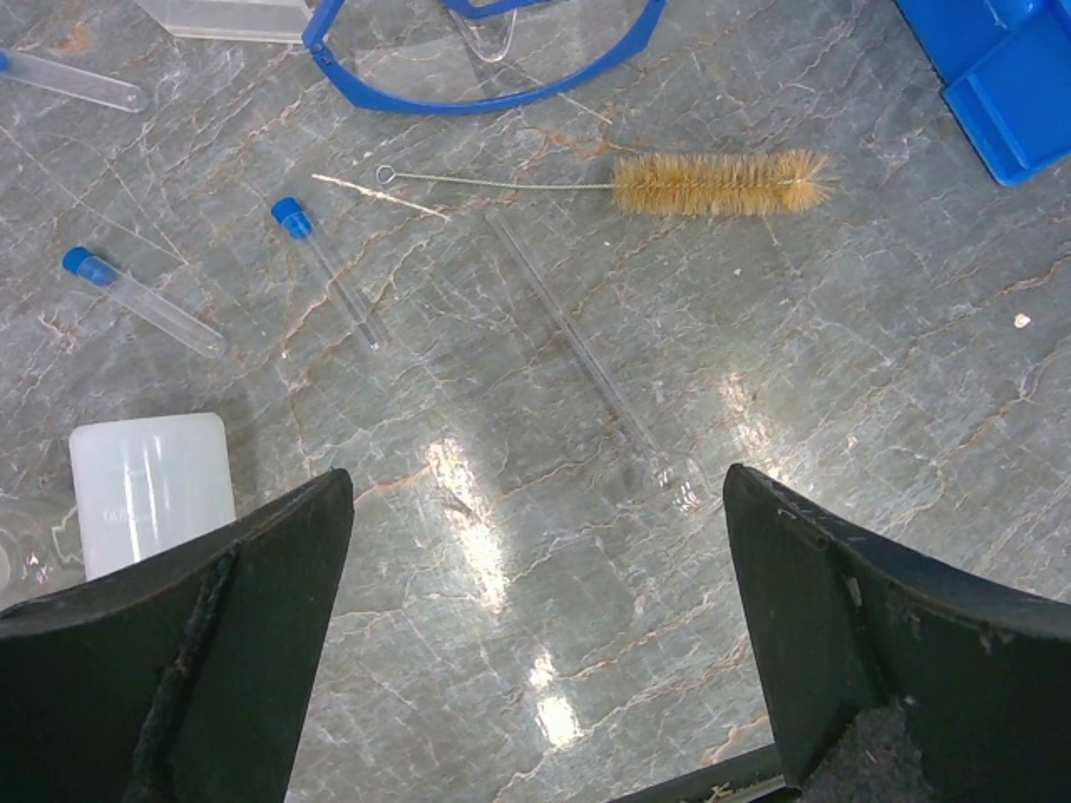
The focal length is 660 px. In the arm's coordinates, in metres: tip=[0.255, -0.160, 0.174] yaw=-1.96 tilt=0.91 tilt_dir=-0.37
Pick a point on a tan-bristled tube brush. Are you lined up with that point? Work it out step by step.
Tan-bristled tube brush: at (693, 184)
Going straight down, the gripper lands at: (550, 454)
Gap right in the image ≈ 0.065 m
Gap up in the image ≈ 0.122 m
Image right, in the arm's axes = (cos(yaw), sin(yaw)) = (cos(-1.96), sin(-1.96)) = (-0.379, -0.925)
Image up, in the arm's axes = (-sin(yaw), cos(yaw)) = (0.925, -0.379)
Move = gap right × image right + gap up × image up = 0.065 × (-0.379, -0.925) + 0.122 × (0.925, -0.379) = (0.088, -0.106) m
New position = tip + move = (0.255, -0.160) + (0.088, -0.106) = (0.343, -0.266) m
Distance to move = √(0.088² + (-0.106)²) = 0.138 m
Lined up (within 0.02 m)? 0.138 ≥ 0.02, so no
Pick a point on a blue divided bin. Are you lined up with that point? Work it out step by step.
Blue divided bin: at (998, 51)
Going straight down, the gripper lands at: (550, 454)
Gap right in the image ≈ 0.187 m
Gap up in the image ≈ 0.169 m
Image right, in the arm's axes = (cos(yaw), sin(yaw)) = (cos(-1.96), sin(-1.96)) = (-0.379, -0.925)
Image up, in the arm's axes = (-sin(yaw), cos(yaw)) = (0.925, -0.379)
Move = gap right × image right + gap up × image up = 0.187 × (-0.379, -0.925) + 0.169 × (0.925, -0.379) = (0.085, -0.237) m
New position = tip + move = (0.255, -0.160) + (0.085, -0.237) = (0.340, -0.397) m
Distance to move = √(0.085² + (-0.237)²) = 0.252 m
Lined up (within 0.02 m)? 0.252 ≥ 0.02, so no
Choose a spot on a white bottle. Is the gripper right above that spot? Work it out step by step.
White bottle: at (154, 492)
Going straight down, the gripper lands at: (550, 454)
Gap right in the image ≈ -0.165 m
Gap up in the image ≈ -0.014 m
Image right, in the arm's axes = (cos(yaw), sin(yaw)) = (cos(-1.96), sin(-1.96)) = (-0.379, -0.925)
Image up, in the arm's axes = (-sin(yaw), cos(yaw)) = (0.925, -0.379)
Move = gap right × image right + gap up × image up = -0.165 × (-0.379, -0.925) + (-0.014) × (0.925, -0.379) = (0.050, 0.158) m
New position = tip + move = (0.255, -0.160) + (0.050, 0.158) = (0.305, -0.002) m
Distance to move = √(0.050² + 0.158²) = 0.166 m
Lined up (within 0.02 m)? 0.166 ≥ 0.02, so no
